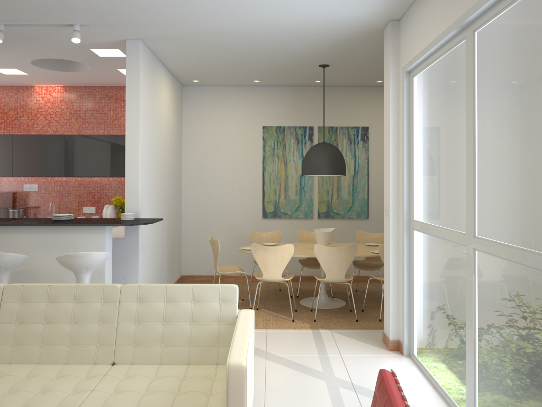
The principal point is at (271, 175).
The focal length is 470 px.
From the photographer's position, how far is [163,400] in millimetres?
2511

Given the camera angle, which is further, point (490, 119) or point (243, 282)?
point (243, 282)

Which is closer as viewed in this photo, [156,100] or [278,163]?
[156,100]

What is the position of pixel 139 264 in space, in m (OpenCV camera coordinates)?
(-1.46, 0.98, 5.21)

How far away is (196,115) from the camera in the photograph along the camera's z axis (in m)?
7.68

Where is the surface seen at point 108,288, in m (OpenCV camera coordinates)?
(-1.09, 0.75, 3.12)

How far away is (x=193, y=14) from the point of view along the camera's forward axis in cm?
443

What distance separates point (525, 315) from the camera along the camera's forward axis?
2410 mm

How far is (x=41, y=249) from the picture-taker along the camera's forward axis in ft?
14.9

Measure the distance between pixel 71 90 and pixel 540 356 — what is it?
293 inches

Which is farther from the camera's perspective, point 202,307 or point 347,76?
point 347,76

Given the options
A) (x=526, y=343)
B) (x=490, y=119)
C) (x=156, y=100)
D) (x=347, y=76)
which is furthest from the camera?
(x=347, y=76)

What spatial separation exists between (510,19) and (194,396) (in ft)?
8.83

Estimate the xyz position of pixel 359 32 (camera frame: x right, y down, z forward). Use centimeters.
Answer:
(94, -151, 494)

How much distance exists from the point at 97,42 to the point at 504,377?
501 cm

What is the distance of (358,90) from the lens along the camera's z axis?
7.68m

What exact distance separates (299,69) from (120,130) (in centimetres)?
316

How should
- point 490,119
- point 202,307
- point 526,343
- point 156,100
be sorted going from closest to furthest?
point 526,343
point 490,119
point 202,307
point 156,100

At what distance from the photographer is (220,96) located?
768cm

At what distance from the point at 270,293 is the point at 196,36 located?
12.3 feet

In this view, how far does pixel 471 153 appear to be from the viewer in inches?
120

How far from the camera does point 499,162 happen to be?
2.68 metres

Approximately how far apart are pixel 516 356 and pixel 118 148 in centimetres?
622
